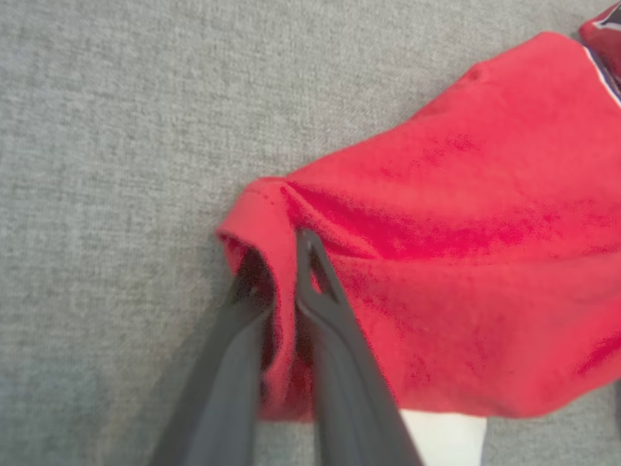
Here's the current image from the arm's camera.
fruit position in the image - fruit not visible
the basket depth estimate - not in frame
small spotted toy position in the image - no small spotted toy in this image
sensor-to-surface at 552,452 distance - 13.1 centimetres
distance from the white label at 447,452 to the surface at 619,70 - 16.9 centimetres
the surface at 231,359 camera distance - 6.7 centimetres
